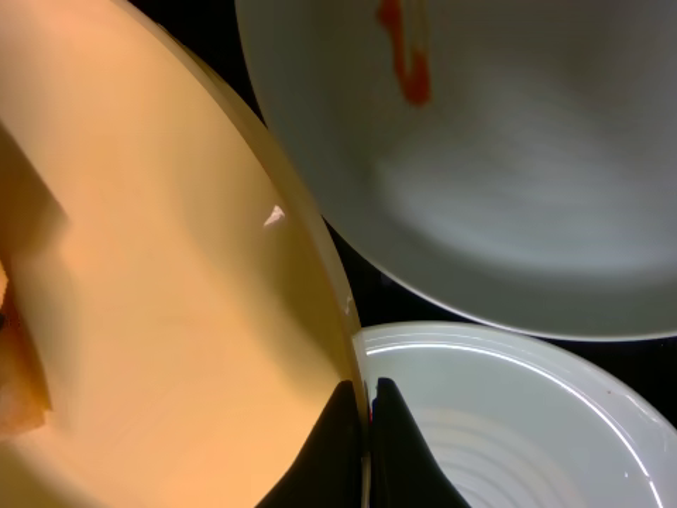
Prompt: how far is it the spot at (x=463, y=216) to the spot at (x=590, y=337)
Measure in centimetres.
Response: about 5.2 centimeters

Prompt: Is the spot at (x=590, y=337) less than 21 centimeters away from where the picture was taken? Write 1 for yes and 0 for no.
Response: 1

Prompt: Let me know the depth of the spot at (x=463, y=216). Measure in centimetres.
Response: about 14.3 centimeters

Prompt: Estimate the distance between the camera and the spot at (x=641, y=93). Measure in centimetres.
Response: about 12.6 centimeters

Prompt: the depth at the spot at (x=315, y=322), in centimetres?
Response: about 9.8 centimeters

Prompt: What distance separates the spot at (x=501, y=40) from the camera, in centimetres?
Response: about 12.8 centimeters

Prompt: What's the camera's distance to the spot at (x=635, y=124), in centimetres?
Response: about 12.9 centimeters

